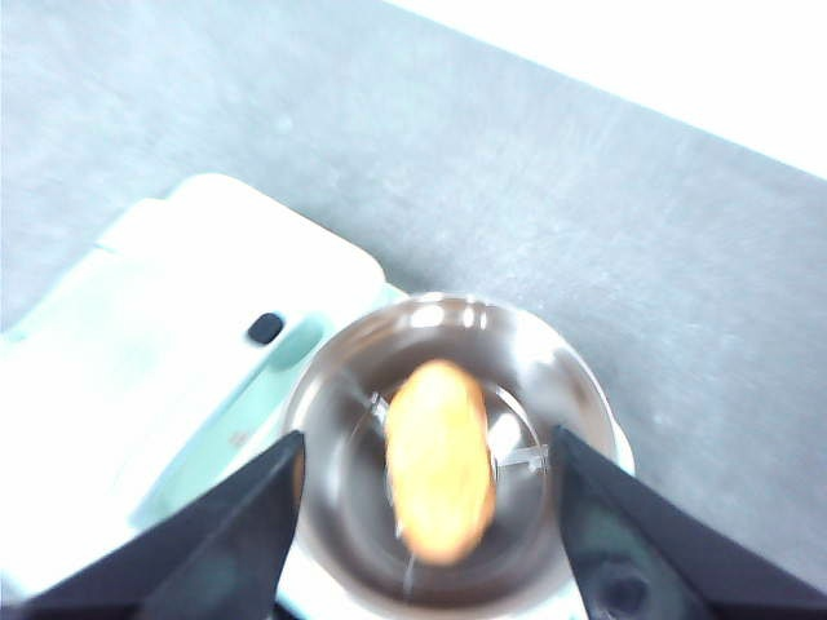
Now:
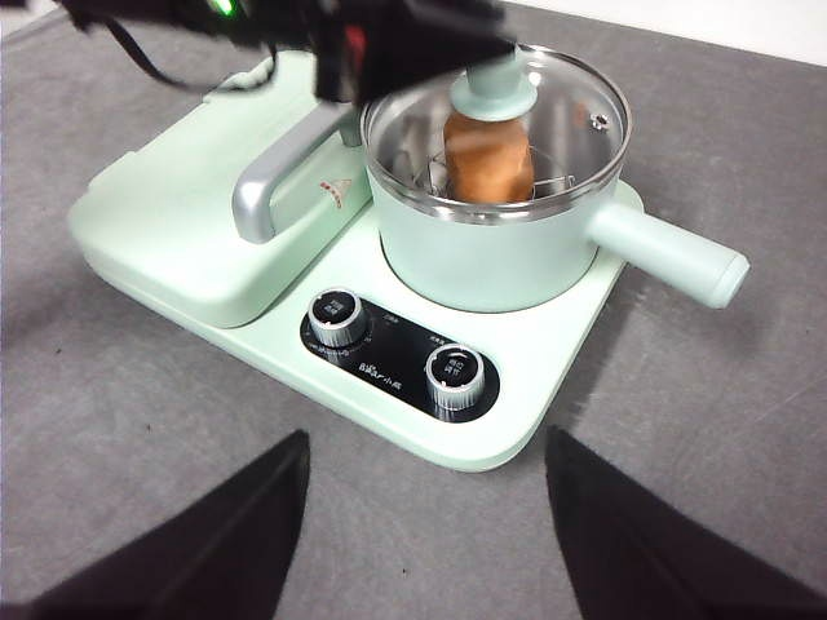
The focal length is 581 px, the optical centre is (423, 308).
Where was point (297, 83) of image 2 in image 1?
[219, 243]
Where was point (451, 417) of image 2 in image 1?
out of view
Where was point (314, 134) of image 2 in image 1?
[218, 404]
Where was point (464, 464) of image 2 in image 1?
out of view
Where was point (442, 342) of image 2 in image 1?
out of view
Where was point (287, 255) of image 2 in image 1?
hidden
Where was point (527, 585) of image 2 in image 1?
out of view
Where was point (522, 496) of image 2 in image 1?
out of view
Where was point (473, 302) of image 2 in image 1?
out of view
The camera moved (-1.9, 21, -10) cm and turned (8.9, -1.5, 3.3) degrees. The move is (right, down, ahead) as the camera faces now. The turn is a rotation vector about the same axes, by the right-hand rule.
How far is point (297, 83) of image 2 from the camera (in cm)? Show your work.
In image 1: (219, 243)
Lens distortion: small
Without the rotation = (219, 243) rotated by (-8.9, 1.5, -3.3) degrees = (236, 345)
Shift in y = 345 - 83 = 262 px
Pixels from centre = 345 - 308 = 37 px
Depth = (focal length * move down - pixels from centre * move ahead) / shift = (581 * 21 - 37 * (-10)) / 262 = (12201 - (-370)) / 262 = 12571 / 262 = 48.0 cm
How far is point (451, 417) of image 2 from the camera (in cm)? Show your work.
In image 1: out of view, so can't triangulate
Depth ≈ 32.7 cm
